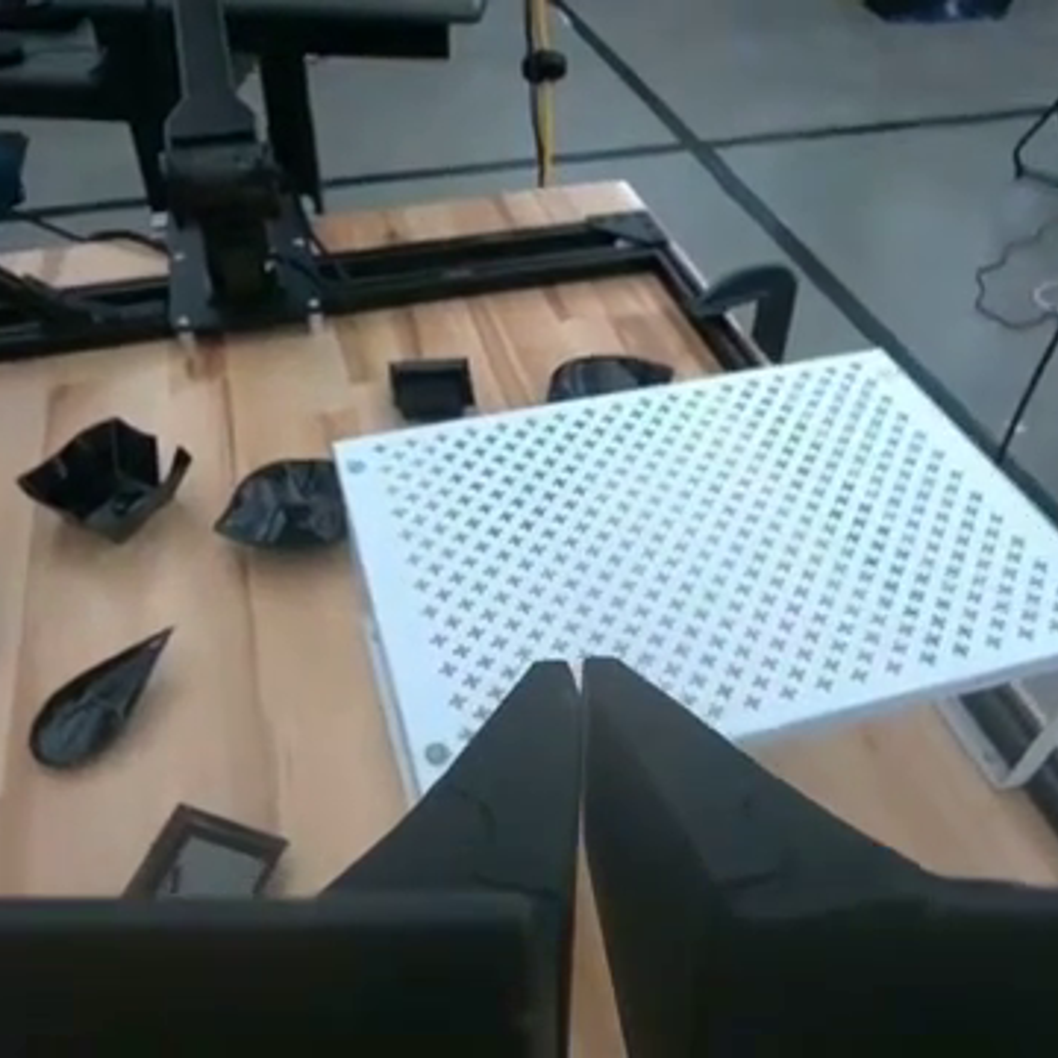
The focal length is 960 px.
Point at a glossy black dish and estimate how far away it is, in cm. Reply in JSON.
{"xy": [89, 709], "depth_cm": 51.3}
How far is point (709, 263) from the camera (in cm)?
247.7
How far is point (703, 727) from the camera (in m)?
0.084
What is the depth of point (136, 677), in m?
0.522
